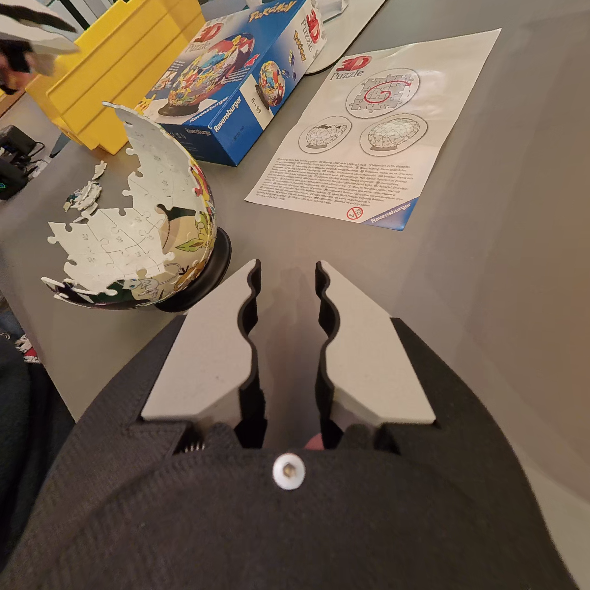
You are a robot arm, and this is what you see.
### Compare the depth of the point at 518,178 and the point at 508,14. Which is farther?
Comparing the point at 518,178 with the point at 508,14, the object at greater depth is the point at 508,14.

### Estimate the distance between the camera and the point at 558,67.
Along the camera's viewing axis, the point at 558,67 is 18.6 cm out.

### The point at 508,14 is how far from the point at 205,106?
The distance from the point at 205,106 to the point at 508,14 is 27.9 cm.

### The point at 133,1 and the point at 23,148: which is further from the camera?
Of the two, the point at 133,1 and the point at 23,148, the farther is the point at 23,148.

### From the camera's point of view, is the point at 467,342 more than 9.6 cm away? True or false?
true

